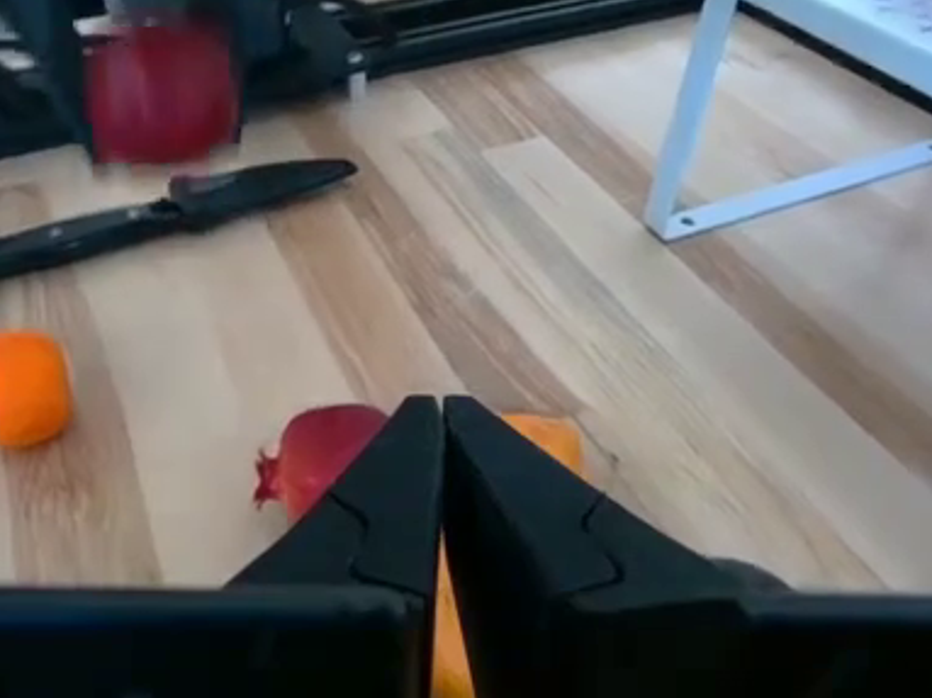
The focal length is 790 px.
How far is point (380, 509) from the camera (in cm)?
7.1
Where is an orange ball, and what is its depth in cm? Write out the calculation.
Pixel: (23, 387)
Endpoints: (11, 329), (30, 449)
Size in the image = sqrt((30 - 11)^2 + (449 - 329)^2) = 121 px
Real size: about 4.5 cm
Distance = focal length * real size / size in the image = 790 * 4.5 / 121 = 29.4 cm
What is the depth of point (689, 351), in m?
0.333
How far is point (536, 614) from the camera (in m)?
0.064
